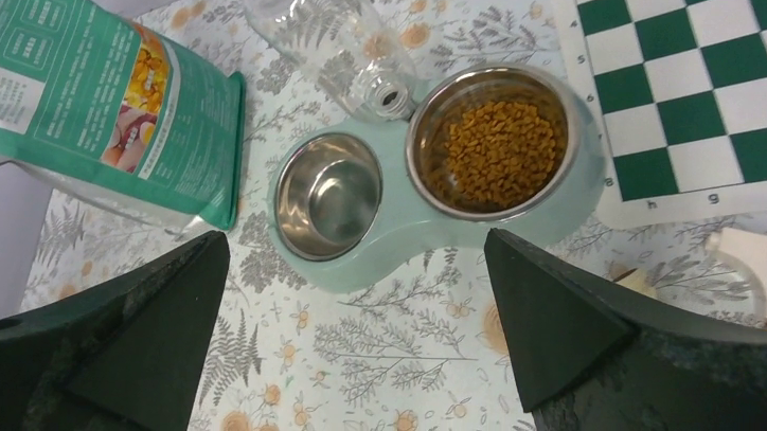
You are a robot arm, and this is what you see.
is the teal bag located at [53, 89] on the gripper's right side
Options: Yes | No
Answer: No
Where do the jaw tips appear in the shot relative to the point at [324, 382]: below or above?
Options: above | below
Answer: above
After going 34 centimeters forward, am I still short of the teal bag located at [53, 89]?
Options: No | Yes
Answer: No
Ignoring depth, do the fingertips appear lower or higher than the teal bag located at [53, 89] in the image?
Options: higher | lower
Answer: lower
